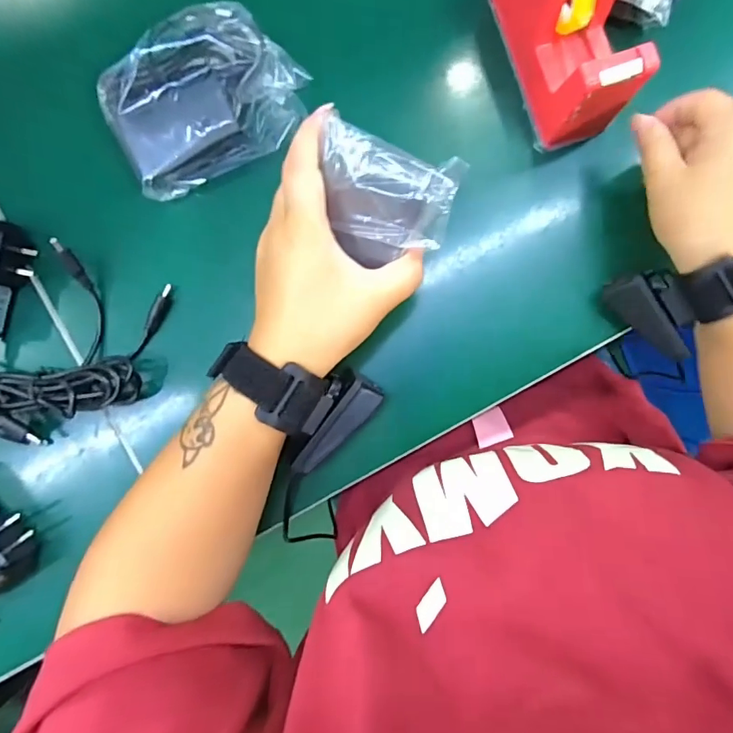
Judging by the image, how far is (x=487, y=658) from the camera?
19.2cm

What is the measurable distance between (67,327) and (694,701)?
374mm

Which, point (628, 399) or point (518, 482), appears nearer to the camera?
point (518, 482)

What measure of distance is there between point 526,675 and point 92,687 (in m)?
0.194

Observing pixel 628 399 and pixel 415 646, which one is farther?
pixel 628 399

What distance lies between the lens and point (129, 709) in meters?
0.225

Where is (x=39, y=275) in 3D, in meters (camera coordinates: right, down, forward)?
(-0.201, -0.059, 0.329)

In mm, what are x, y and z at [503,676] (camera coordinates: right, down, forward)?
(56, 122, 184)

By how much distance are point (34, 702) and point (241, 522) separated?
0.111m

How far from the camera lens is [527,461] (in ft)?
0.851

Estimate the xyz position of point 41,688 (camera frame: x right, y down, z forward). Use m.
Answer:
(-0.149, 0.151, 0.255)

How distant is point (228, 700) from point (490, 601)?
0.129m

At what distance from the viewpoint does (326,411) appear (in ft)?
0.943

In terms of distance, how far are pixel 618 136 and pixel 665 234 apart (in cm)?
9.8

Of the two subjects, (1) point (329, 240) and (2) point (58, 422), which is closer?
(1) point (329, 240)

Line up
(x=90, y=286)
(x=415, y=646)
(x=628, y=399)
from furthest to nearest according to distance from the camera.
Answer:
(x=628, y=399) → (x=90, y=286) → (x=415, y=646)

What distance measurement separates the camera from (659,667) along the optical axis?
0.156m

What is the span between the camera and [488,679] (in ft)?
0.610

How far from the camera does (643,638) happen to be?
166 mm

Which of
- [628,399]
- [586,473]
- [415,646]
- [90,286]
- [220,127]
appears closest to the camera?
[415,646]

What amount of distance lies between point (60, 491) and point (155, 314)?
5.29 inches

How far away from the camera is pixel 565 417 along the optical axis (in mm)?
378

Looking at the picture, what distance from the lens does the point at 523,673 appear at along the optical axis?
0.182m
